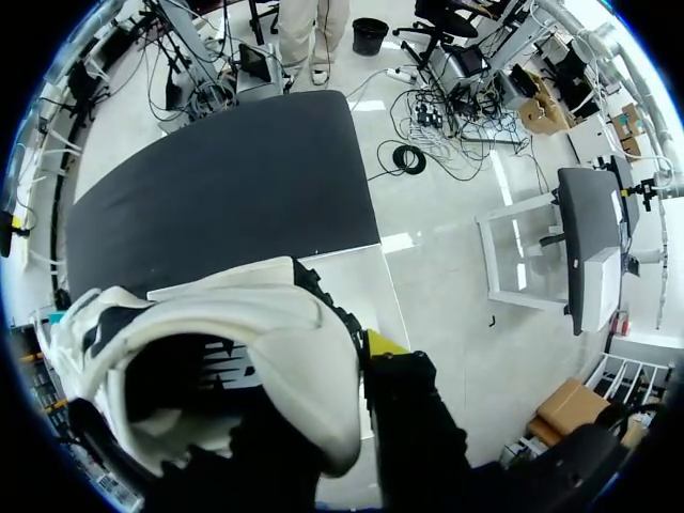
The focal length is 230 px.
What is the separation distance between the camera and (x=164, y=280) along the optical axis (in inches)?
14.80

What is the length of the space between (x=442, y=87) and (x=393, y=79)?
1.190 ft

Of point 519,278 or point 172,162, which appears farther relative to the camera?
point 519,278

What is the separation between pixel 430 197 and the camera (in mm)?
1254

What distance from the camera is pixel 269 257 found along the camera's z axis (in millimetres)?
406

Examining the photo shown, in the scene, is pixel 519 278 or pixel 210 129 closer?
pixel 210 129

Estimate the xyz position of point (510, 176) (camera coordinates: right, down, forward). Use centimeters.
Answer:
(122.2, -55.1, 133.2)

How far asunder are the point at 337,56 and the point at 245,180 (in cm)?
158.2

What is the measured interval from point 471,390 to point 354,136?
68.45 inches

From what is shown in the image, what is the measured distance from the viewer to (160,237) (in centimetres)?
38.0

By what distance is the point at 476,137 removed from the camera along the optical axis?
121.7 centimetres

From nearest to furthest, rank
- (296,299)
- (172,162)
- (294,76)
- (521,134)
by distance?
(296,299)
(172,162)
(294,76)
(521,134)

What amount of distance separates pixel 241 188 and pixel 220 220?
0.252 ft

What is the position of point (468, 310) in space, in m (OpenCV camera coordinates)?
(0.748, 0.387, 1.242)

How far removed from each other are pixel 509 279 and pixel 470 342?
49.6cm

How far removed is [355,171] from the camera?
16.93 inches

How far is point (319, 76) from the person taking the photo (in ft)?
3.836

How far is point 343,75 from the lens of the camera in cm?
124.3

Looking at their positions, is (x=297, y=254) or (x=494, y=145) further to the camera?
(x=494, y=145)

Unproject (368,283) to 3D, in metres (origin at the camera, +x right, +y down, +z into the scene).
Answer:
(0.034, 0.064, 0.414)

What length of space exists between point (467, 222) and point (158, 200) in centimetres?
148.9

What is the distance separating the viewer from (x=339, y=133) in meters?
0.432

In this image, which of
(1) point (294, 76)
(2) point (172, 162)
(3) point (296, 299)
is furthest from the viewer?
(1) point (294, 76)
